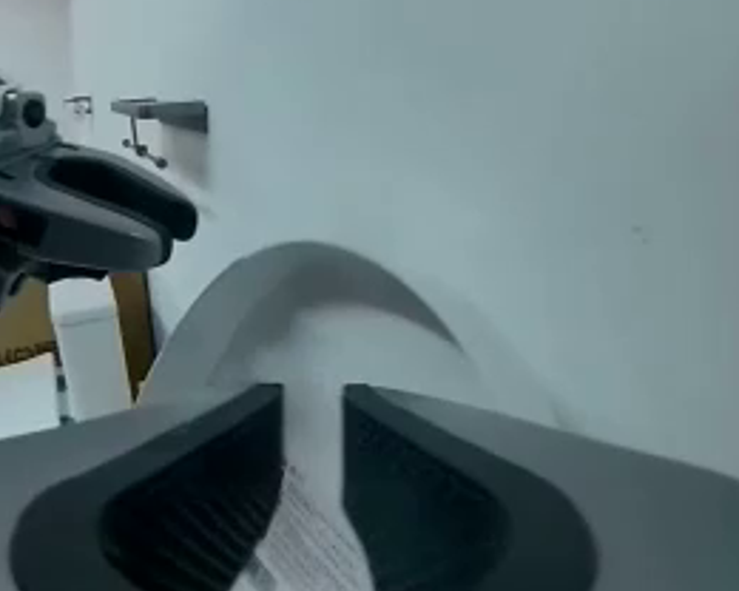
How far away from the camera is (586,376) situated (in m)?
0.25

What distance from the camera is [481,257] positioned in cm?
28.1

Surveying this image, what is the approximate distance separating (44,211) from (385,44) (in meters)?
0.26

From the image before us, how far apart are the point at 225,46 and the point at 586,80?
0.47m

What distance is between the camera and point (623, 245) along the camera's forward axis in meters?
0.21

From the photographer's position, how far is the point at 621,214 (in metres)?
0.21

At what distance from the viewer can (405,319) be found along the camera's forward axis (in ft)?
0.74

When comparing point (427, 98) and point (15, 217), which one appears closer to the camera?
point (15, 217)

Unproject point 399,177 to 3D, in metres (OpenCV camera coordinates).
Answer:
(0.024, -0.088, 0.316)

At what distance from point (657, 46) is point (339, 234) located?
0.29 metres

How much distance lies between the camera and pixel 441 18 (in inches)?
9.62

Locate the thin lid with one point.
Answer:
(288, 578)

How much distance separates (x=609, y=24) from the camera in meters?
0.18

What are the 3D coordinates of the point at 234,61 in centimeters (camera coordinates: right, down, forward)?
(-17.1, -29.5, 46.9)

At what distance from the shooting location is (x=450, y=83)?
0.843 feet

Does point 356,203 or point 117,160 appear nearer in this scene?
point 117,160

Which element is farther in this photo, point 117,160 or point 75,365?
point 75,365

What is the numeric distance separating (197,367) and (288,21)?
34.4cm
